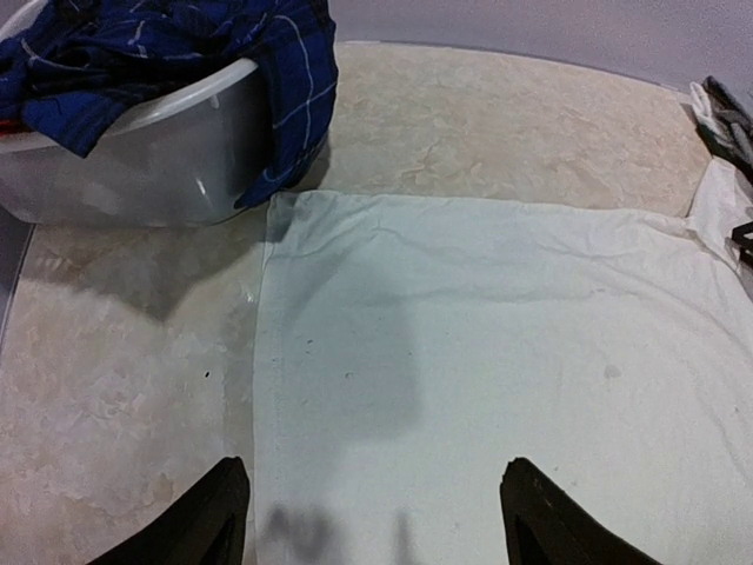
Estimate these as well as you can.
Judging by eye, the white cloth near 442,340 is twenty-eight centimetres from the camera.
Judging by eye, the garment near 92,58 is fifteen centimetres from the camera.
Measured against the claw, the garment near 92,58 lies left.
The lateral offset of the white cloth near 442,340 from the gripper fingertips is five centimetres to the right.
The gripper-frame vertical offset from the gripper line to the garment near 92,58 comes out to thirteen centimetres up.
